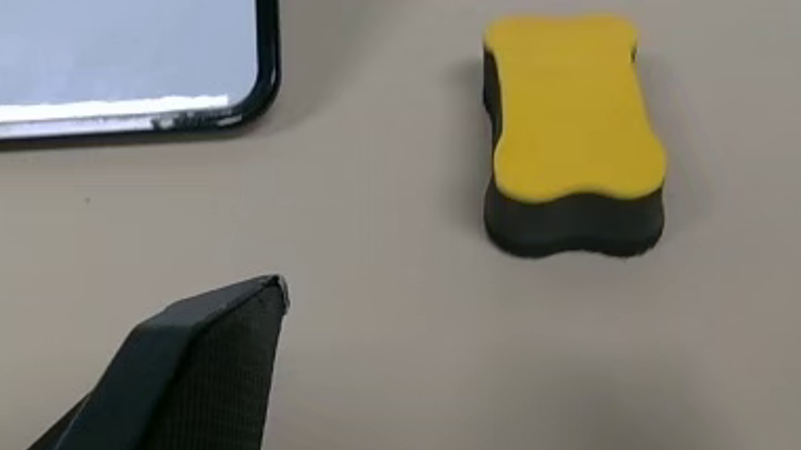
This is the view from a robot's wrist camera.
(1) teleop here, will the yellow eraser fit between the pads at 8.6cm open? True or false?
Solution: True.
(2) Quick one: depth of the yellow eraser? Roughly is fine.
Solution: Approx. 18cm.
